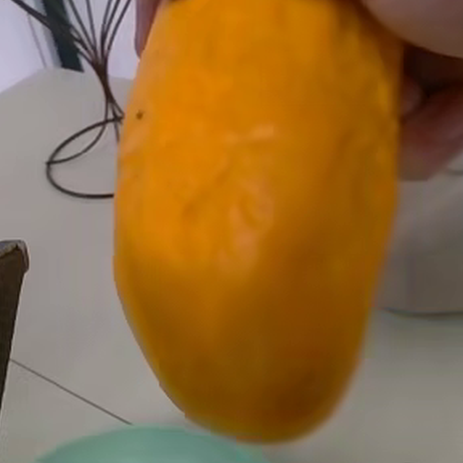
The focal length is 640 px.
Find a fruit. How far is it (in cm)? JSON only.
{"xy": [256, 200], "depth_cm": 9.0}
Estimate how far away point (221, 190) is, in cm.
9.3
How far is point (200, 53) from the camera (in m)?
0.107
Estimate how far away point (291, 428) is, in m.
0.100
